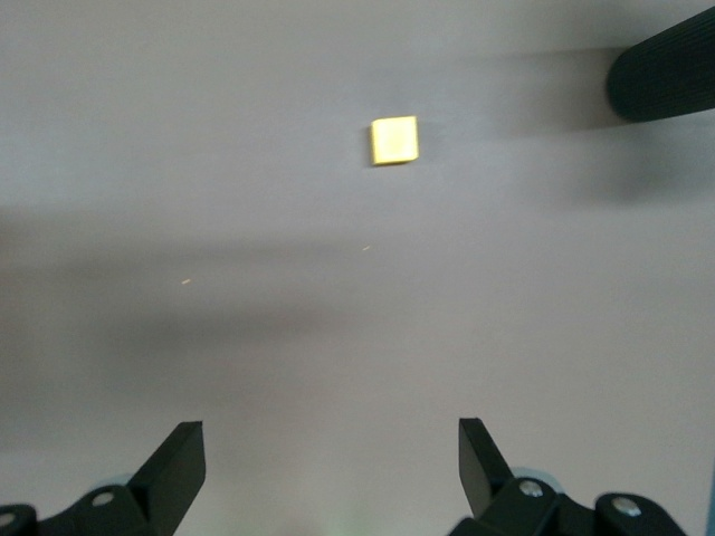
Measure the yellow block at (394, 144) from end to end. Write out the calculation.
True size ≈ 5.2 cm
Edge pixels: (393, 117), (396, 162)
Size in pixels = √((396 - 393)² + (162 - 117)²) = 45 px
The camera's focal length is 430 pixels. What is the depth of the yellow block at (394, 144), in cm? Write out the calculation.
Depth = focal length · true size / size in pixels = 430 · 5.2 / 45 = 49.7 cm
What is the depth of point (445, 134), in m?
0.555
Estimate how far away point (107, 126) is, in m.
0.535
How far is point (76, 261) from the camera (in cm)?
56.5
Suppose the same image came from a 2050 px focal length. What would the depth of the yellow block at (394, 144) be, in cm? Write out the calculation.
Depth = focal length · true size / size in pixels = 2050 · 5.2 / 45 = 236.9 cm
